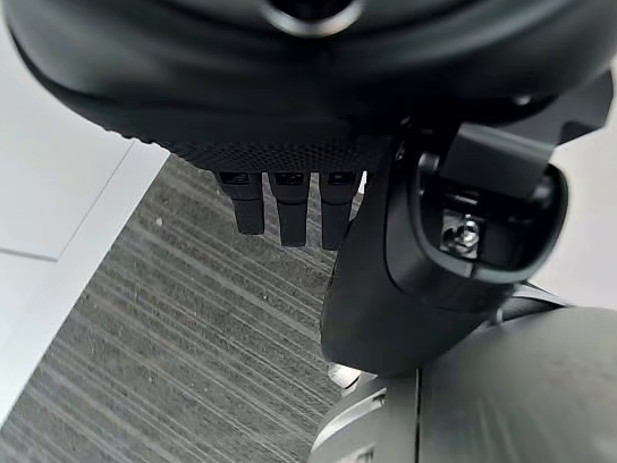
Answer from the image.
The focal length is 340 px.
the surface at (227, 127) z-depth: 65mm
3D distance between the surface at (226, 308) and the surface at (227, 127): 583mm
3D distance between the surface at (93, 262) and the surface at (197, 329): 246mm
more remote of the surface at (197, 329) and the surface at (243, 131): the surface at (197, 329)
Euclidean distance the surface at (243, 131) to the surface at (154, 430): 662mm
